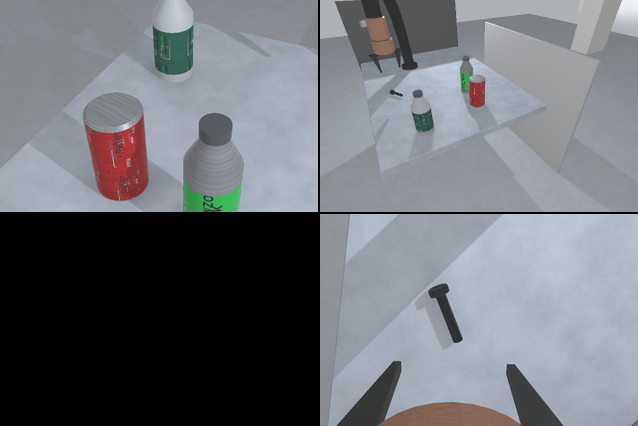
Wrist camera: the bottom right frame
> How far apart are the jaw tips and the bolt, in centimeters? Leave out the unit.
10.9
